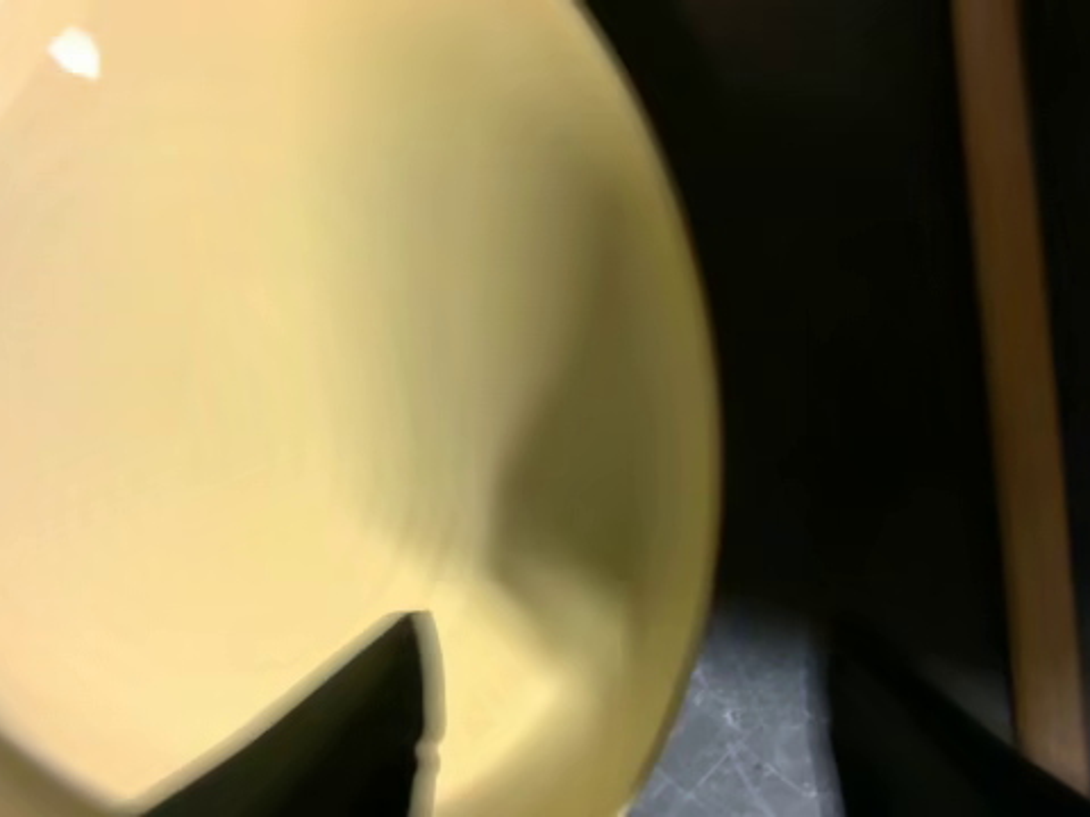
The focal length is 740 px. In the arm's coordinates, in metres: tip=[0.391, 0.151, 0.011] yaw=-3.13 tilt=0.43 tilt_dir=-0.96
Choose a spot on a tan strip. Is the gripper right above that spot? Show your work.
Tan strip: pixel (988, 32)
Going straight down, the gripper lands at: (634, 633)
Gap right in the picture ~ 0.044 m
Gap up in the picture ~ 0.081 m
Picture right, in the arm's axes = (cos(yaw), sin(yaw)) = (cos(-3.13), sin(-3.13)) = (-1.000, -0.012)
Picture up, in the arm's axes = (-sin(yaw), cos(yaw)) = (0.012, -1.000)
Move = gap right * picture right + gap up * picture up = 0.044 * (-1.000, -0.012) + 0.081 * (0.012, -1.000) = (-0.043, -0.082) m
Target = tip + move = (0.391, 0.151) + (-0.043, -0.082) = (0.348, 0.069) m
Length of the move = sqrt((-0.043)**2 + (-0.082)**2) = 0.093 m
Lined up (within 0.02 m)? 0.093 >= 0.02, so no
